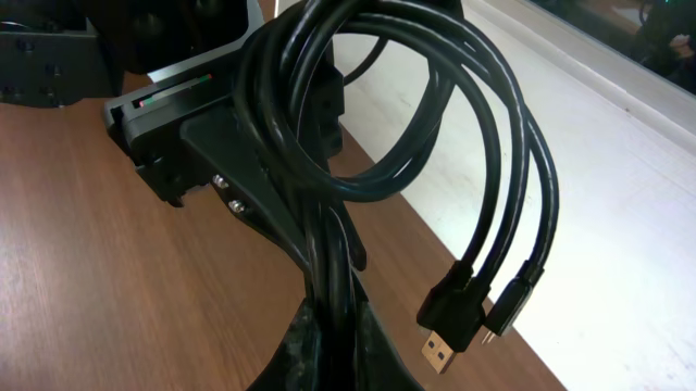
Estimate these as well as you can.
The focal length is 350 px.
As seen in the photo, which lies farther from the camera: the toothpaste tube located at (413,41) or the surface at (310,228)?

I'd need a view that shows the toothpaste tube, and this one doesn't.

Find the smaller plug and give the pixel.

(502,318)

